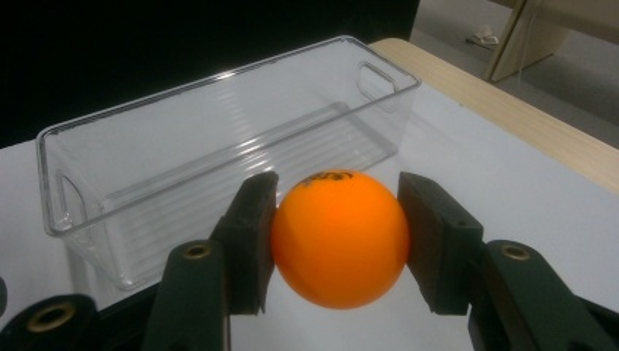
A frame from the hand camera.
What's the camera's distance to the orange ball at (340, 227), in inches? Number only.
2.9
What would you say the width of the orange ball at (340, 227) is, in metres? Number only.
0.035
